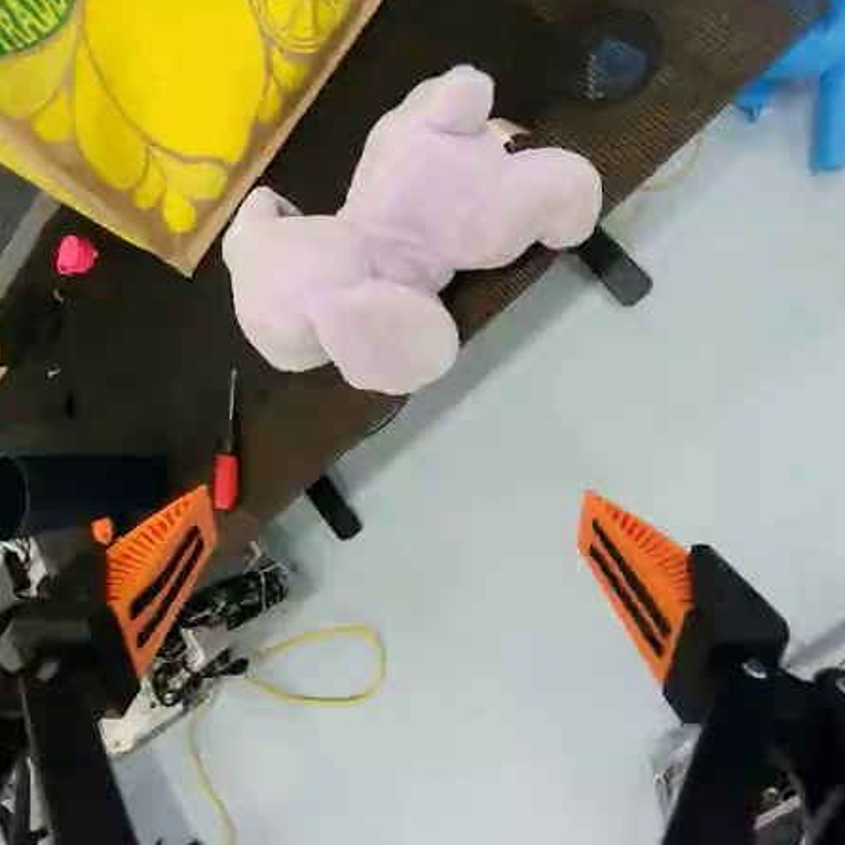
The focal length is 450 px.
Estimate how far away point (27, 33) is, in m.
0.389
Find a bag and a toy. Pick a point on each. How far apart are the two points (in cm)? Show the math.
Bag: at (171, 50), depth ≈ 44.4 cm
Toy: at (407, 219), depth ≈ 33.2 cm
Offset in the image plane ≈ 31.8 cm
Depth offset = 44.4 - 33.2 = 11.2 cm
Straight-line distance = √(offset in the image plane² + depth offset²) = √(31.8² + 11.2²) = 33.7 cm
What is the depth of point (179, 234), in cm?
55.1
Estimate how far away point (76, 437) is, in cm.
66.1
